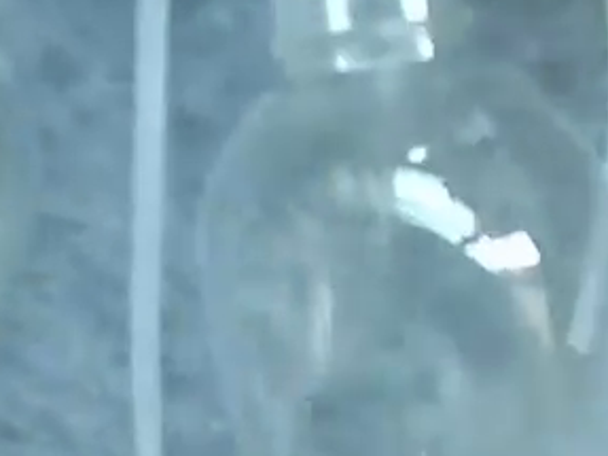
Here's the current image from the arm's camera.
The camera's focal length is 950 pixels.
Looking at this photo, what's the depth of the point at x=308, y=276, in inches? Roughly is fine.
4
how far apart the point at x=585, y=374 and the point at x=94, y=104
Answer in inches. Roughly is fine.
3
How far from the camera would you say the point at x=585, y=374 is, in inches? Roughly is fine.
5
